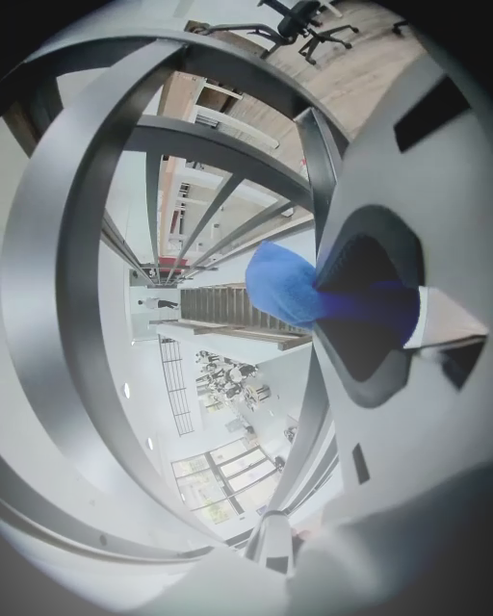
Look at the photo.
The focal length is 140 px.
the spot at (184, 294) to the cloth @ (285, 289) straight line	5.81 metres
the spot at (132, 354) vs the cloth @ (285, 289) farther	the spot at (132, 354)
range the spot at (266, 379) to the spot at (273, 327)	2.65 metres
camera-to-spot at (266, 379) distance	5.40 metres
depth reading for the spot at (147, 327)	6.48 metres
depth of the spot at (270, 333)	4.04 metres
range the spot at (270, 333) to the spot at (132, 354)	5.48 metres
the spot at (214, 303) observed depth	4.90 metres
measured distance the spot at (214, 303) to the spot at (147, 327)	4.28 metres
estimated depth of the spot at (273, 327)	4.11 metres
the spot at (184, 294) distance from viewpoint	5.45 metres
